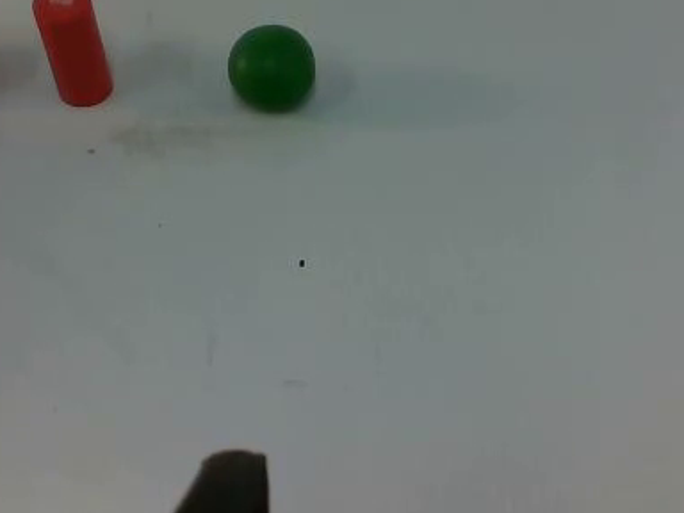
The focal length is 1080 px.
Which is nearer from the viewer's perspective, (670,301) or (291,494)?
(291,494)

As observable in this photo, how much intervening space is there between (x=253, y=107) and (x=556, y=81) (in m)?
0.16

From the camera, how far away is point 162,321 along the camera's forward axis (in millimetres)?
479

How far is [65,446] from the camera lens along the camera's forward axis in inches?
17.38

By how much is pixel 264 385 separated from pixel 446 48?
0.23 meters

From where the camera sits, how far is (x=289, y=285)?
1.607 ft

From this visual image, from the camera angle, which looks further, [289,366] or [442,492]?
[289,366]

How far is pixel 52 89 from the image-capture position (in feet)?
1.89

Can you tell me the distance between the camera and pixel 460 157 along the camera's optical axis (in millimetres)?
538

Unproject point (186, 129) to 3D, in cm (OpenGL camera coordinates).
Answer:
(-8.0, 6.6, -55.6)

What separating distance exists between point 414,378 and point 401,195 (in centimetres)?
10.4

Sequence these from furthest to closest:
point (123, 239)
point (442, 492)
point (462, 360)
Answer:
1. point (123, 239)
2. point (462, 360)
3. point (442, 492)

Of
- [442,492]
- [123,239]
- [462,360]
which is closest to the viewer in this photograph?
[442,492]

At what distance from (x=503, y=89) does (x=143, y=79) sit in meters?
0.19

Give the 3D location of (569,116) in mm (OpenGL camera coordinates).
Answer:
(115, 71, -554)

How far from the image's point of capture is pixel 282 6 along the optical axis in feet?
2.02

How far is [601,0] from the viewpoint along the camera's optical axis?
0.61 m

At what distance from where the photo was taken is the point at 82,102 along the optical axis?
56.5cm

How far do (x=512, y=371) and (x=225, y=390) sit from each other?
12.0cm

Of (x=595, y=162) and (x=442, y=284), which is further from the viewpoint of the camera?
(x=595, y=162)

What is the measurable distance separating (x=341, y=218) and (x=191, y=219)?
72 millimetres

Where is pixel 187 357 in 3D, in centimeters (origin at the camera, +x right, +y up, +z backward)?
(-6.6, -4.3, -46.7)

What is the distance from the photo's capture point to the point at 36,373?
1.522 ft
